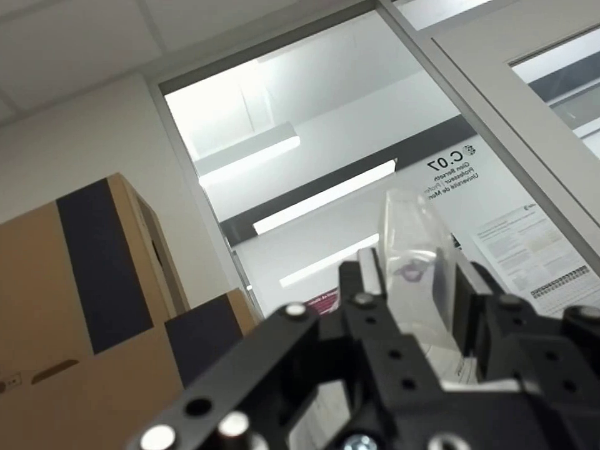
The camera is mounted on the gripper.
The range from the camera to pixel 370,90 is 248 centimeters.
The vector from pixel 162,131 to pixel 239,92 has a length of 49 centimeters.
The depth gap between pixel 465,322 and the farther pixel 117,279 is 92 centimeters.
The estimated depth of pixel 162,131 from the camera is 201 centimeters.
